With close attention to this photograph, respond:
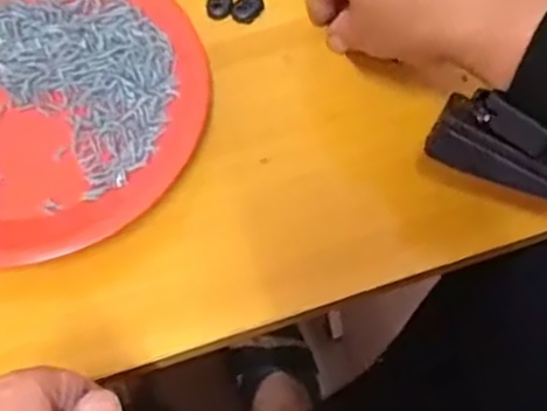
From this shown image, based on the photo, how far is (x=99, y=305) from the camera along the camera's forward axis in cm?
40.1

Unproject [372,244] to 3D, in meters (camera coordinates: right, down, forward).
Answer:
(0.051, 0.020, 0.420)

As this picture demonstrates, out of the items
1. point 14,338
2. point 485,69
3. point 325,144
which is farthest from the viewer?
point 325,144

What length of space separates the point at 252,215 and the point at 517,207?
0.450 ft

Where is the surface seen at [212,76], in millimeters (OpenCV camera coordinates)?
(-34, -73, 456)

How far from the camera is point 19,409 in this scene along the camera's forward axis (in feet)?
0.884

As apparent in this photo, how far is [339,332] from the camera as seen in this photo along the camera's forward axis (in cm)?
89.7

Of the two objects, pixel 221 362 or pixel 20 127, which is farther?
pixel 221 362

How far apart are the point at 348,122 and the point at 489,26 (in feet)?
0.365

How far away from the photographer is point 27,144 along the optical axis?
0.435 meters

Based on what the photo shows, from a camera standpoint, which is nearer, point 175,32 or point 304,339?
point 175,32

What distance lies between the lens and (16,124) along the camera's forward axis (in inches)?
17.33

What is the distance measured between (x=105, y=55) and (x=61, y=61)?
2.6 centimetres

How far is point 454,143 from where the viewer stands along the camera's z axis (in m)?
0.374

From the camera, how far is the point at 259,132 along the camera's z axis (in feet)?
1.452

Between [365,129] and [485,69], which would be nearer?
[485,69]

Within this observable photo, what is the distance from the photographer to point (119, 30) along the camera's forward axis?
0.453 meters

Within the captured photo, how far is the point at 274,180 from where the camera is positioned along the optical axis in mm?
430

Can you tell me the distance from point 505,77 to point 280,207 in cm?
13.3

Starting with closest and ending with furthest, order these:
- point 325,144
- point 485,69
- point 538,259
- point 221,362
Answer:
point 485,69
point 325,144
point 538,259
point 221,362

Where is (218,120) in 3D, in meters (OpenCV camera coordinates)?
(-0.030, -0.047, 0.443)

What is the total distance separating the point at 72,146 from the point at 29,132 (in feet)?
0.087

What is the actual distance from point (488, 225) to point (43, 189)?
0.232 metres
